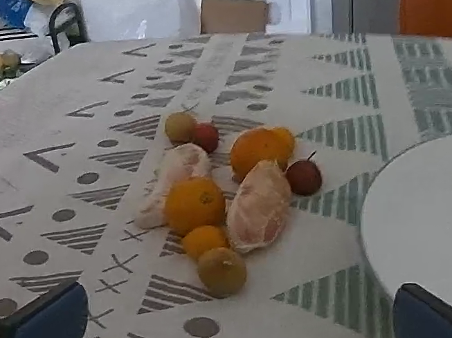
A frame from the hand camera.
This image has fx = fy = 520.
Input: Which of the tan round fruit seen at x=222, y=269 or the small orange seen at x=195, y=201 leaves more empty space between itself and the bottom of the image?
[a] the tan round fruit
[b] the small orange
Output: [b] the small orange
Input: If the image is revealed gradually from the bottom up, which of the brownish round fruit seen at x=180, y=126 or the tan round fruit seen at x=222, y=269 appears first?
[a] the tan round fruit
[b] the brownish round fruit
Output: [a] the tan round fruit
